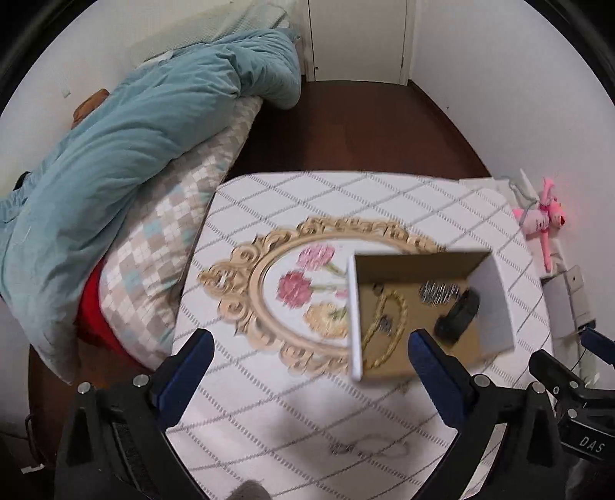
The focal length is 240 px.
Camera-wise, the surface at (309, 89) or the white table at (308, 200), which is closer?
The white table at (308, 200).

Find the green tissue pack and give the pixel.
Not visible.

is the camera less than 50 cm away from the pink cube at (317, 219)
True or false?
Not found.

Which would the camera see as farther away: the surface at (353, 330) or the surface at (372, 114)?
The surface at (372, 114).

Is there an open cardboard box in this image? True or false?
True.

